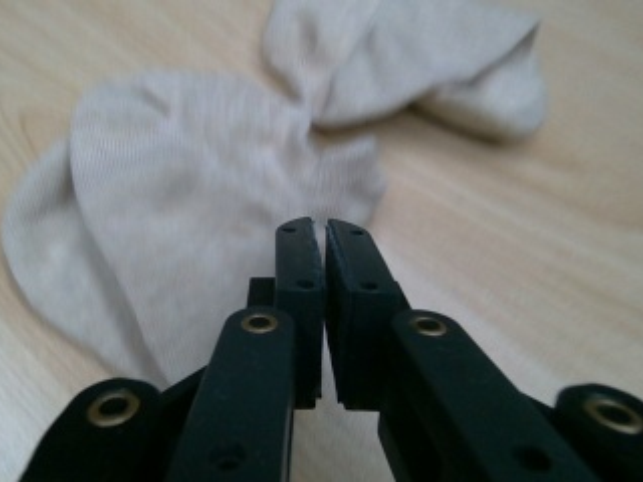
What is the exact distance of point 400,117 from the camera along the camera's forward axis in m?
0.167

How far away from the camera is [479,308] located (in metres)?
0.134

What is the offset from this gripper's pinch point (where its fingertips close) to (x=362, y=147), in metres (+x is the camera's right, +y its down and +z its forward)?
(0.014, -0.037, 0.032)

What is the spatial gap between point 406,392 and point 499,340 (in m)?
0.076

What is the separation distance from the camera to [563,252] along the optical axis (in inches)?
5.91

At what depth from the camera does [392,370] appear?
0.231ft

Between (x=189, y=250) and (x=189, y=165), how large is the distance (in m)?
0.036

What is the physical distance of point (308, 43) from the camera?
164 millimetres

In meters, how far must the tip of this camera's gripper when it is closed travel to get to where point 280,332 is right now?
0.047

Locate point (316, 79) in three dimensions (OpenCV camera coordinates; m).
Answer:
(-0.002, -0.058, 0.157)

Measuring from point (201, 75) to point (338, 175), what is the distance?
69 millimetres

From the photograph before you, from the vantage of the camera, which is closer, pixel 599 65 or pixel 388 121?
pixel 388 121

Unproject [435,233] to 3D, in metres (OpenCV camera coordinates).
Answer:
(0.036, -0.002, 0.144)

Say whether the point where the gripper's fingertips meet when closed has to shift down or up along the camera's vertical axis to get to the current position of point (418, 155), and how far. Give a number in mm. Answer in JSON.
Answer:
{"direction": "up", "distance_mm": 37}

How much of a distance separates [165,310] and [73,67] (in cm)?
10.9

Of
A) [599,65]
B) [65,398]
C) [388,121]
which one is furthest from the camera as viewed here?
[599,65]

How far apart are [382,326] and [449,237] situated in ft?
0.253

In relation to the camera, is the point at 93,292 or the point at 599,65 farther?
the point at 599,65

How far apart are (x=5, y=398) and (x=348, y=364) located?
85 millimetres

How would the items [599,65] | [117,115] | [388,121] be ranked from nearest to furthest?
[117,115] → [388,121] → [599,65]

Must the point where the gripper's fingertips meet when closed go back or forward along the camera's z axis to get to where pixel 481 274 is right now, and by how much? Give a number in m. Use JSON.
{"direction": "forward", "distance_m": 0.027}

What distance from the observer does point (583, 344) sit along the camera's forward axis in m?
0.135

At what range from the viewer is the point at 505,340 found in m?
0.131

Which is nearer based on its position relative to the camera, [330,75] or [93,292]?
[93,292]

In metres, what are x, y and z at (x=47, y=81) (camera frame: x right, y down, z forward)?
(-0.098, -0.057, 0.146)

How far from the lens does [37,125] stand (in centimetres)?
13.7

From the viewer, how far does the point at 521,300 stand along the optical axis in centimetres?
13.8
